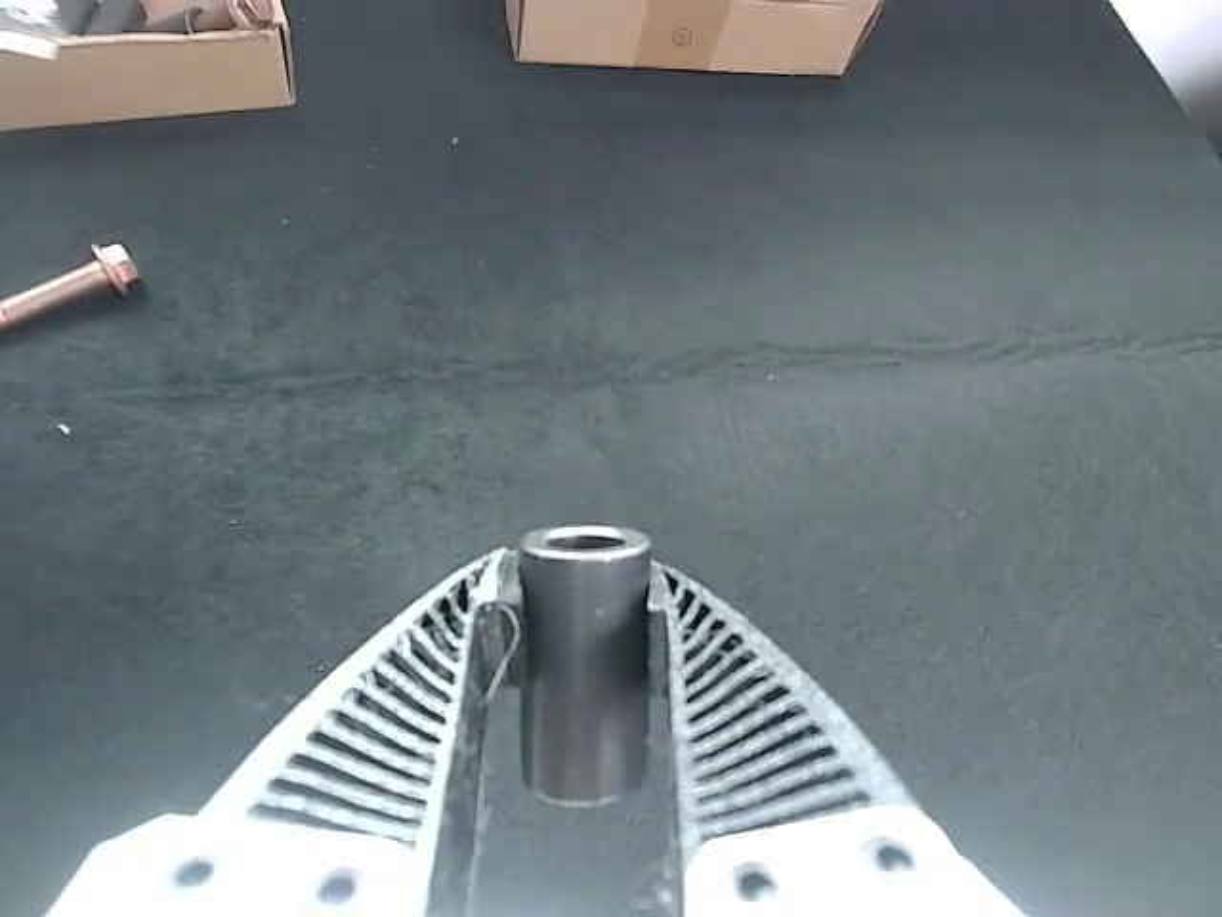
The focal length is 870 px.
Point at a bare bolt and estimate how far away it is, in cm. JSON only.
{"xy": [111, 268], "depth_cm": 33.7}
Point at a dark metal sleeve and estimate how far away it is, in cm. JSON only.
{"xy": [583, 574], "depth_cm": 12.5}
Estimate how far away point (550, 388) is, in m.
0.36
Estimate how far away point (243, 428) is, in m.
0.33
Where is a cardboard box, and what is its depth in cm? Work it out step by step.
Position in the image: (745, 37)
Edge pixels: (512, 38), (863, 38)
Apparent size = 863 - 512 = 351 px
True size ≈ 18.5 cm
Distance from the camera = focal length · true size / apparent size = 870 · 18.5 / 351 = 45.9 cm
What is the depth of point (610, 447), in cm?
34.6
